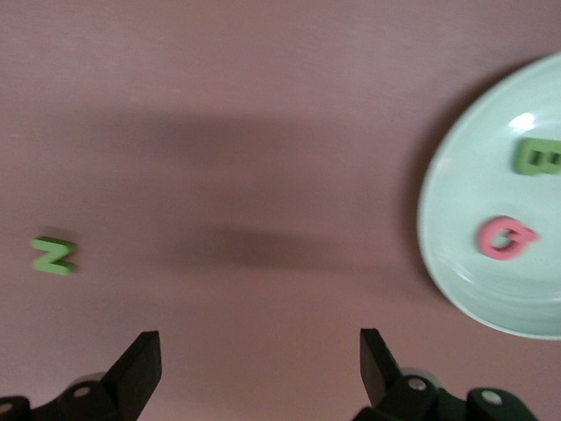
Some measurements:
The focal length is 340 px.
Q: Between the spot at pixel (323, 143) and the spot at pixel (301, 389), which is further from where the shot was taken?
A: The spot at pixel (301, 389).
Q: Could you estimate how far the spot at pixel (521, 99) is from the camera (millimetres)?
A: About 219 mm.
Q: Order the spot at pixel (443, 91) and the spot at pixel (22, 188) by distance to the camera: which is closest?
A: The spot at pixel (443, 91).
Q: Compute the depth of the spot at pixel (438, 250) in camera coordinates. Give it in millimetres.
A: About 247 mm.
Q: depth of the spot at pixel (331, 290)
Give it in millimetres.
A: About 280 mm.
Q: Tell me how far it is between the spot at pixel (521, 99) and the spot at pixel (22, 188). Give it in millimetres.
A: About 380 mm.
